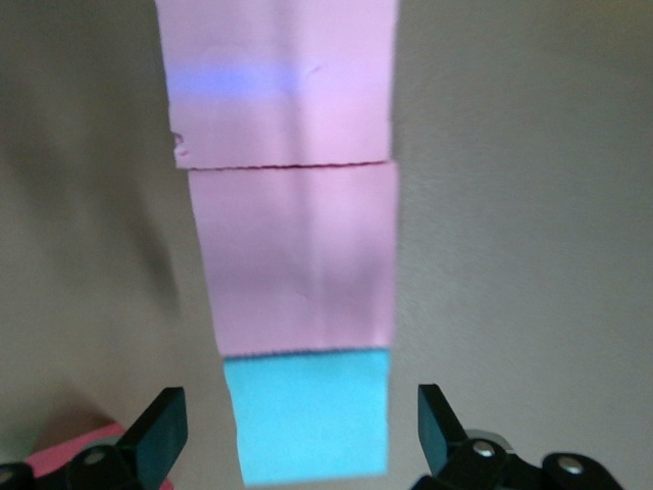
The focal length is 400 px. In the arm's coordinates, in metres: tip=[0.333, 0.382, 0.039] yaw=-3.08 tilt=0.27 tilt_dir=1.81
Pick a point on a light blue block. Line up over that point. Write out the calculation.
Light blue block: pixel (311, 413)
Where the gripper would land: (303, 390)
Error right in the image ≈ 0.003 m
Error up in the image ≈ 0.007 m (as if seen from straight overhead; perspective puts the point's pixel below the landing spot)
Image right, in the arm's axes = (cos(yaw), sin(yaw)) = (cos(-3.08), sin(-3.08)) = (-0.998, -0.062)
Image up, in the arm's axes = (-sin(yaw), cos(yaw)) = (0.062, -0.998)
Move = error right × image right + error up × image up = 0.003 × (-0.998, -0.062) + 0.007 × (0.062, -0.998) = (-0.003, -0.007) m
New position = tip + move = (0.333, 0.382) + (-0.003, -0.007) = (0.330, 0.375) m
Distance to move = √((-0.003)² + (-0.007)²) = 0.008 m
Lined up already (within 0.02 m)? 0.008 < 0.02, so yes
